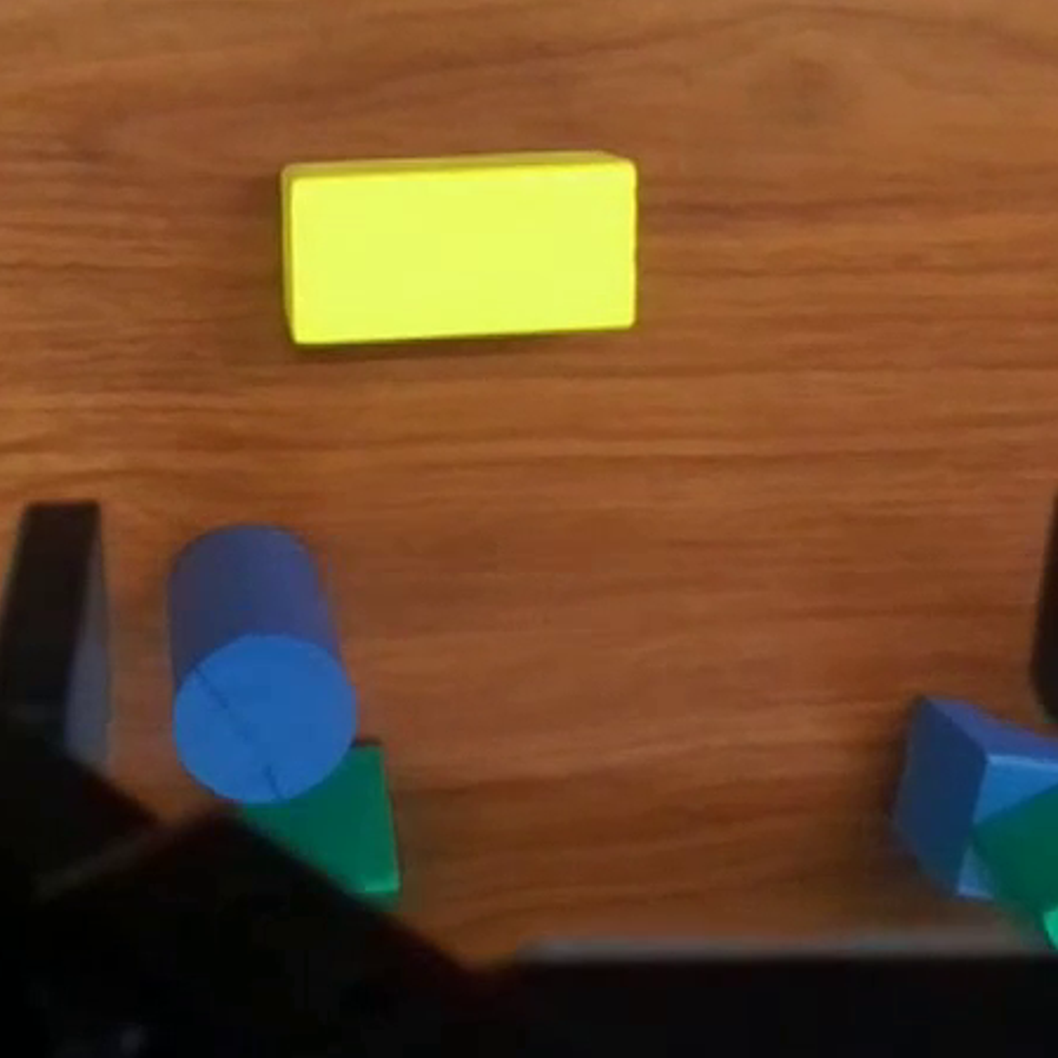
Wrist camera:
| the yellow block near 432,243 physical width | 3.1 centimeters |
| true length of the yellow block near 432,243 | 6.1 centimeters |
